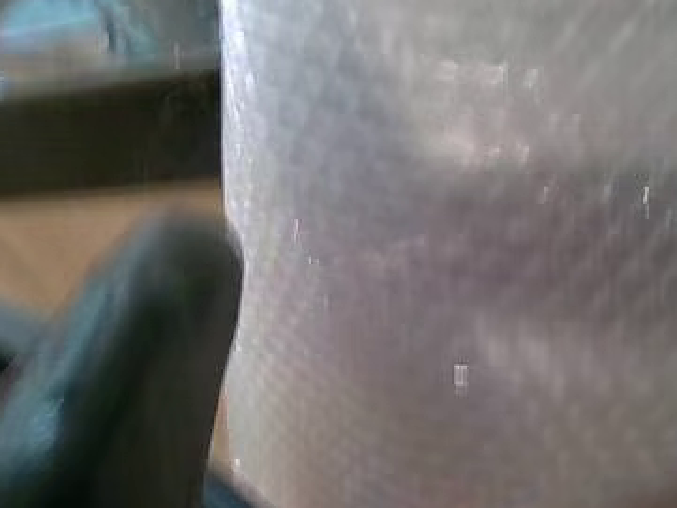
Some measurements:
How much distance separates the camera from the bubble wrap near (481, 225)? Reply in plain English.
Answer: Depth: 15.2 centimeters.
